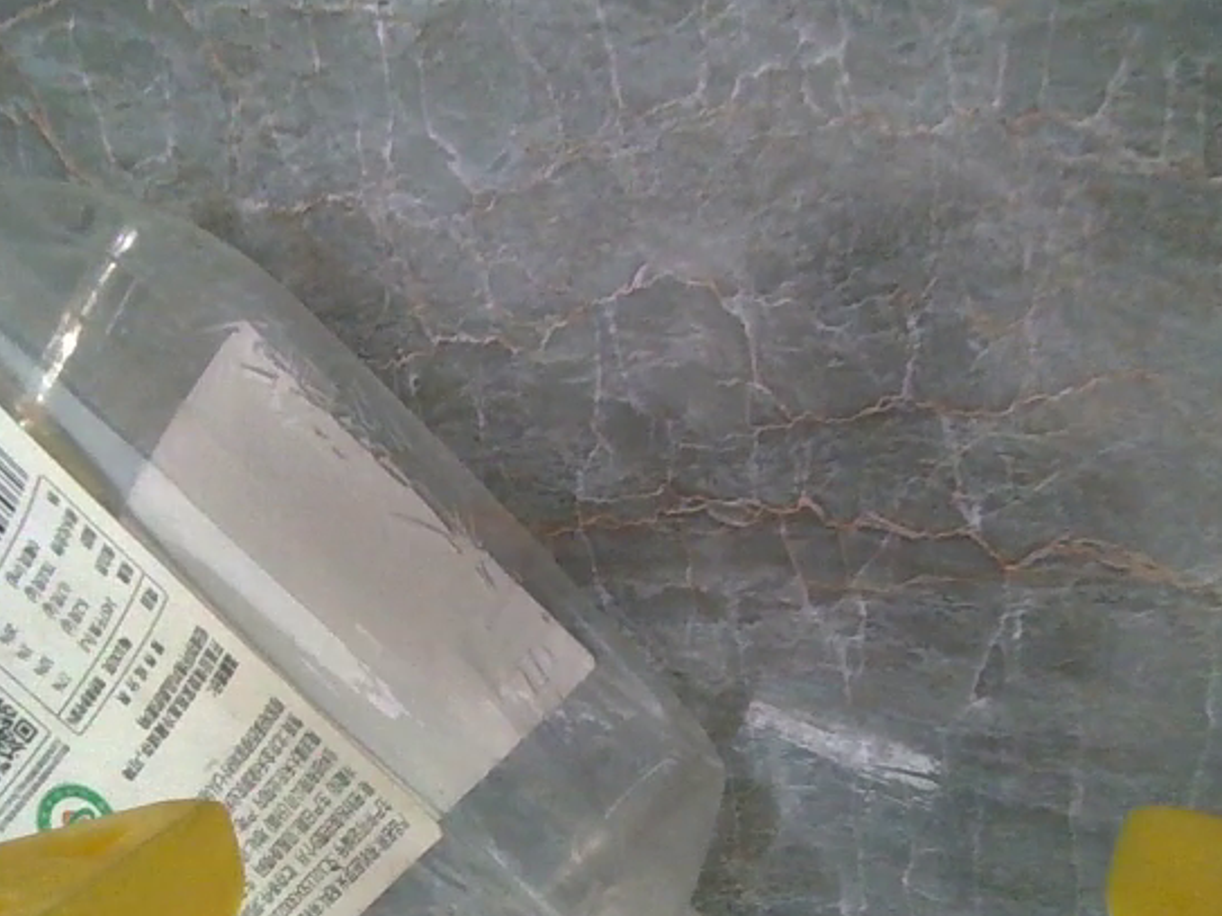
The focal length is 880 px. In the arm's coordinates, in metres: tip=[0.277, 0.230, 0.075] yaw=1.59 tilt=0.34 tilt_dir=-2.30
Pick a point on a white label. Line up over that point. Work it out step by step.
White label: at (102, 696)
Going straight down, the gripper lands at: (761, 648)
Gap right in the image ≈ -0.080 m
Gap up in the image ≈ 0.006 m, ignoring height (the point only appears below the landing spot because of the viewpoint)
Image right, in the arm's axes = (cos(yaw), sin(yaw)) = (cos(1.59), sin(1.59)) = (-0.019, 1.000)
Image up, in the arm's axes = (-sin(yaw), cos(yaw)) = (-1.000, -0.019)
Move = gap right × image right + gap up × image up = -0.080 × (-0.019, 1.000) + 0.006 × (-1.000, -0.019) = (-0.004, -0.080) m
Goal = tip + move = (0.277, 0.230) + (-0.004, -0.080) = (0.273, 0.150) m
Length of the move = √((-0.004)² + (-0.080)²) = 0.080 m
Lined up before the move (within 0.02 m)? 0.080 ≥ 0.02, so no
